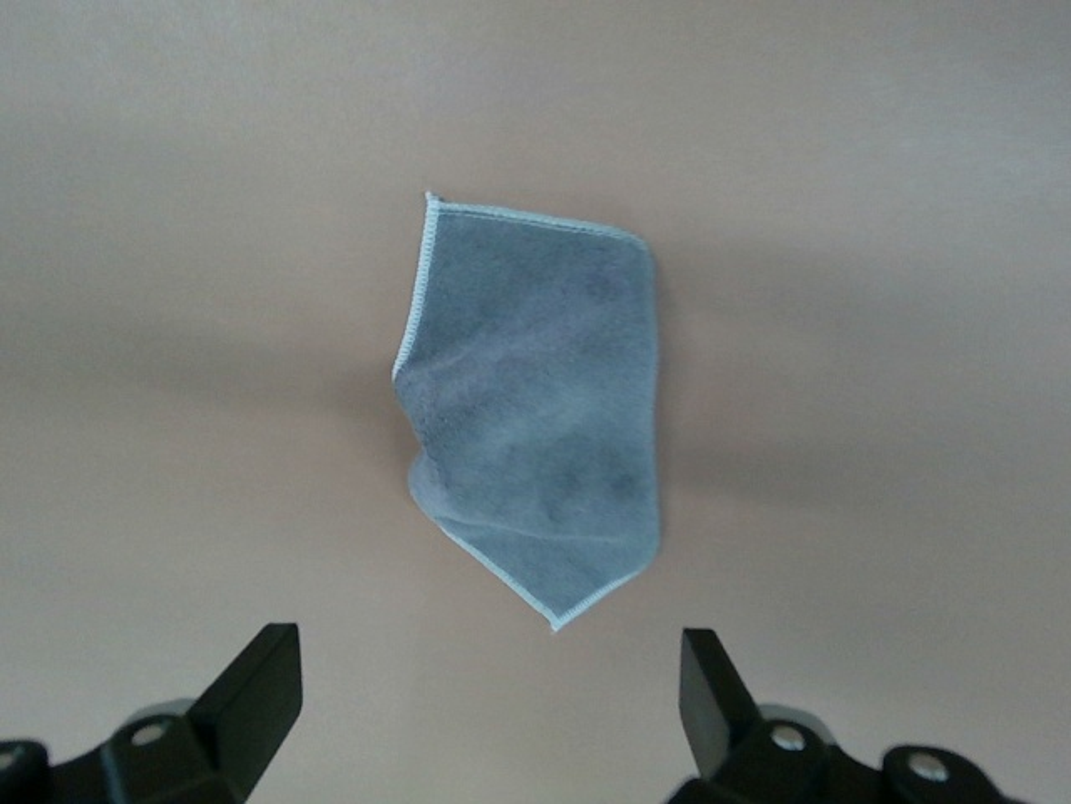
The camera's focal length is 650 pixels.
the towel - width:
129 mm
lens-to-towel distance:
333 mm
